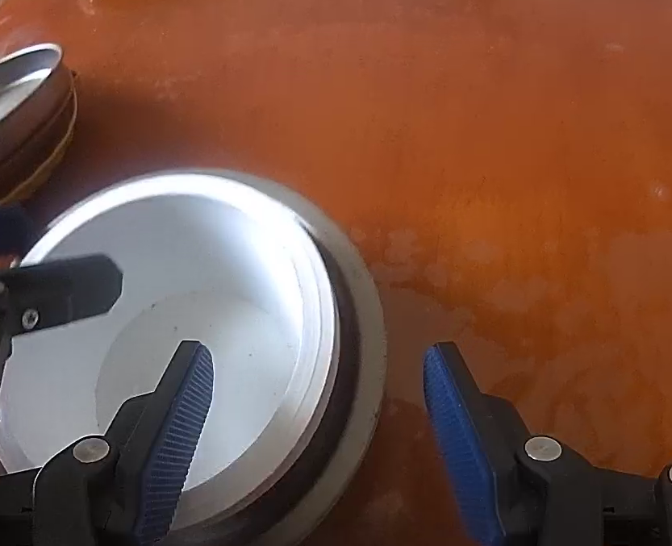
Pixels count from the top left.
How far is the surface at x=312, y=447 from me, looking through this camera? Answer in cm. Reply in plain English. In this image, the depth of the surface at x=312, y=447 is roughly 11.1 cm.
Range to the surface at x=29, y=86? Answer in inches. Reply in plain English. From the viewpoint of this photo, the surface at x=29, y=86 is 10.3 in away.
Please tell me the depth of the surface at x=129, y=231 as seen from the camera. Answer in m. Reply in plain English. Seen from the camera, the surface at x=129, y=231 lies at a depth of 0.157 m.
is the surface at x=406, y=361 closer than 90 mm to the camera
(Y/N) N
